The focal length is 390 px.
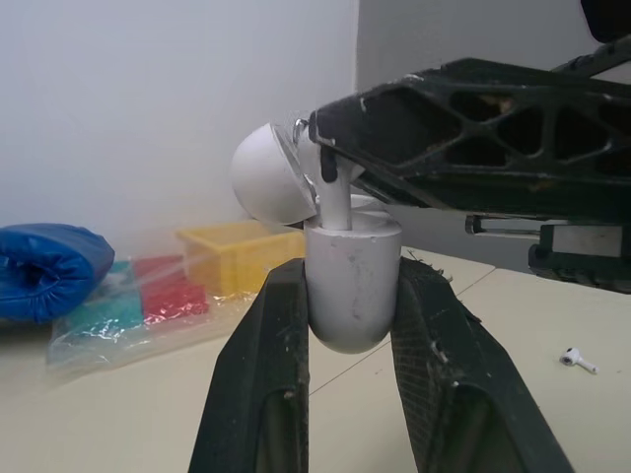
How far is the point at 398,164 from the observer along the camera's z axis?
65 mm

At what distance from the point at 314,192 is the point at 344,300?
2.2 centimetres

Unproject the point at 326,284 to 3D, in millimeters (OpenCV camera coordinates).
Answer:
(2, 9, 78)

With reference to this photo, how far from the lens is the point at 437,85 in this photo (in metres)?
0.063

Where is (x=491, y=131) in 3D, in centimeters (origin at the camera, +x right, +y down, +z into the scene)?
(2.8, -1.7, 6.1)

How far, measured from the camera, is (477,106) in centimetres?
6.2

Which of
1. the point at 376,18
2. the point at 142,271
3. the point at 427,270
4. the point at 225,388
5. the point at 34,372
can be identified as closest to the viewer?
the point at 225,388

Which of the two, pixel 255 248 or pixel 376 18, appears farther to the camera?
pixel 376 18

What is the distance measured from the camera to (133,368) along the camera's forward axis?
336 mm

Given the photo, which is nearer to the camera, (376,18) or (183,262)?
(183,262)

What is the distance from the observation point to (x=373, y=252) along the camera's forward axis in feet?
0.244

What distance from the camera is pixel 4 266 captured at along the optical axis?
40.0cm

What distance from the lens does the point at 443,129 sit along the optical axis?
0.064 metres

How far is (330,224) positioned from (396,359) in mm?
32

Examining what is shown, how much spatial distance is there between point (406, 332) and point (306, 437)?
27 millimetres

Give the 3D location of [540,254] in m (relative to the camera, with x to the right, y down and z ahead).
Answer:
(0.063, 0.005, 0.107)

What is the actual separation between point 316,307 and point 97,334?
381 millimetres

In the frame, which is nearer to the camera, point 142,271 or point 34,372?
point 34,372

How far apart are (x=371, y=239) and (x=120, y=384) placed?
32.0cm

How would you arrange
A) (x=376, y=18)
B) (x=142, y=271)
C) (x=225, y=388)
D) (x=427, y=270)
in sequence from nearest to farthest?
(x=225, y=388), (x=427, y=270), (x=142, y=271), (x=376, y=18)

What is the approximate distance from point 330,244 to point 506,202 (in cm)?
3.2

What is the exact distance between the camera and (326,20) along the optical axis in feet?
2.731

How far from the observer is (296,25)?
2.549ft
